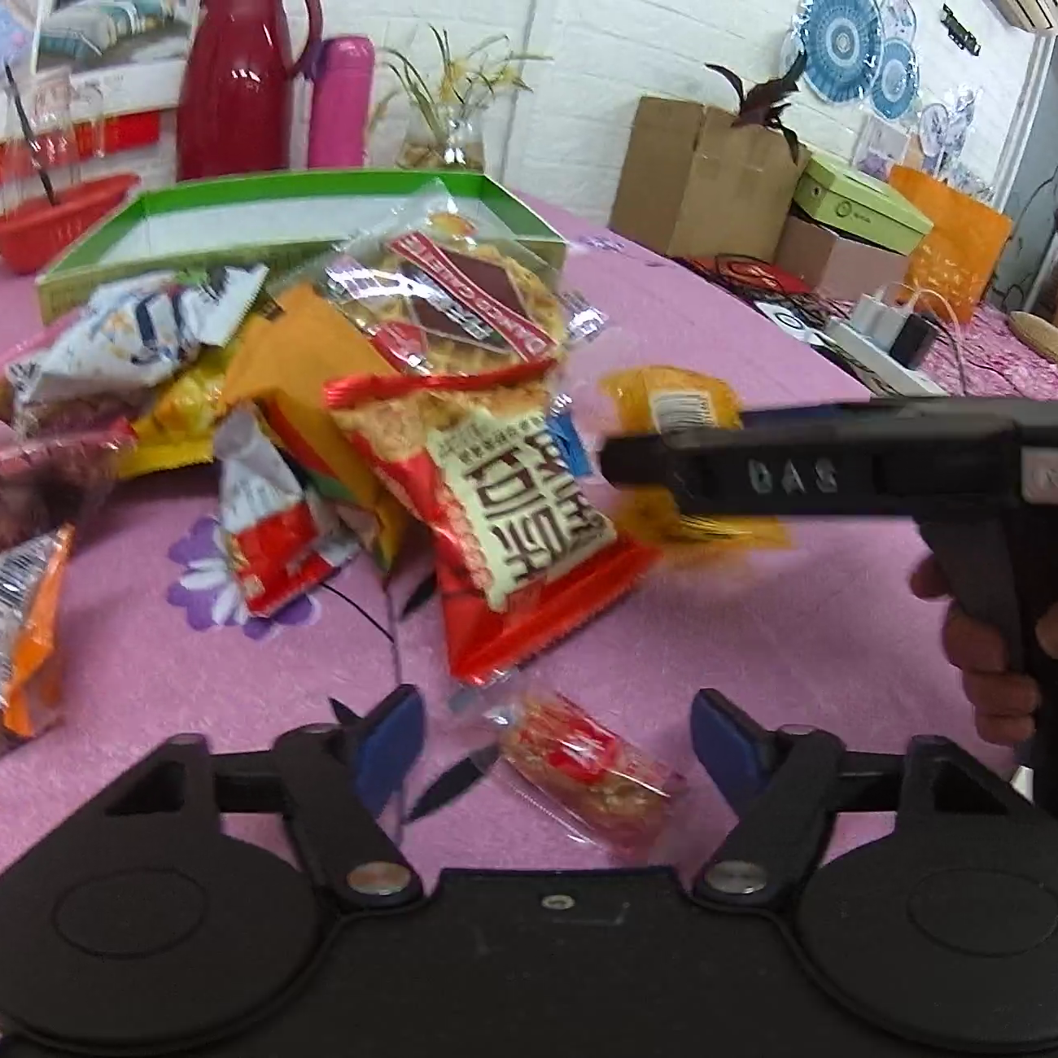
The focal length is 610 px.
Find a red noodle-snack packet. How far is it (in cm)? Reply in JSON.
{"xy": [464, 449], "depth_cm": 16.8}
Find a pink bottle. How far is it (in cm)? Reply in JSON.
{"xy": [342, 72], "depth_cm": 42.0}
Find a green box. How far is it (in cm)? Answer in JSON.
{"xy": [835, 192], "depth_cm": 79.6}
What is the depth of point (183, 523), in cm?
19.1
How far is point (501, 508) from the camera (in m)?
0.167
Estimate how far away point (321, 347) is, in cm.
17.1
